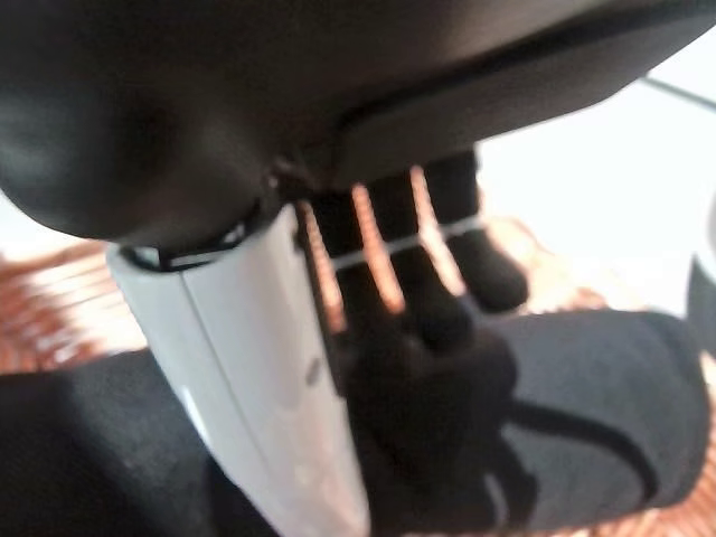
[request] Depth of the surface at <675, 140> from the viewer in centimeters?
[reply] 43.1
